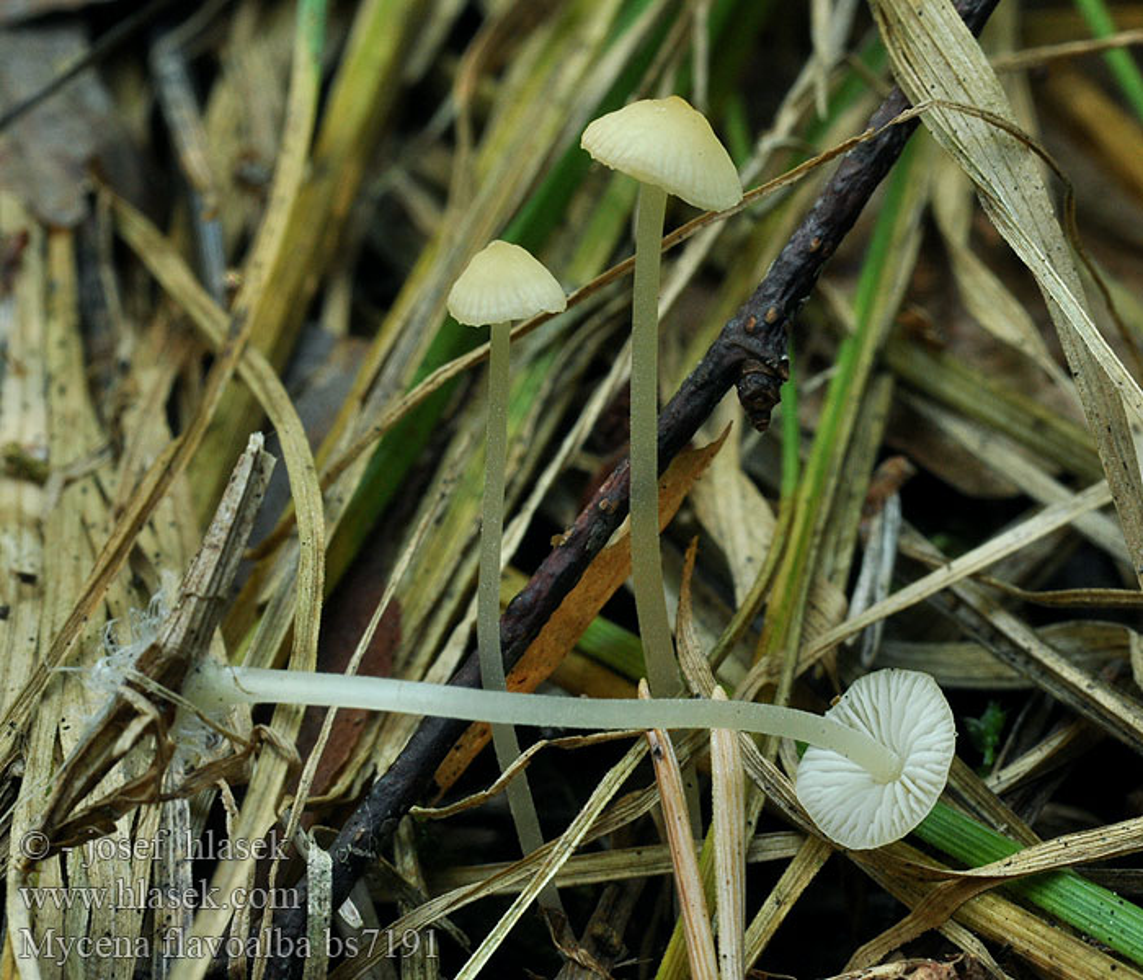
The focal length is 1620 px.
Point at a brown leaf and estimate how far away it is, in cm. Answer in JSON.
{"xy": [580, 605], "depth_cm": 12.3}
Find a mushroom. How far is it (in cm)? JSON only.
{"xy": [836, 771], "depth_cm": 11.3}
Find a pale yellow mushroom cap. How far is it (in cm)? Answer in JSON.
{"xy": [897, 729], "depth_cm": 11.5}
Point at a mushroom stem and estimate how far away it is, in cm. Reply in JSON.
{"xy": [533, 706], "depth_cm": 10.7}
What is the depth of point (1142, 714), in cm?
12.0
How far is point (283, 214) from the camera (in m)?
0.157
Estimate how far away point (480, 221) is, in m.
0.154
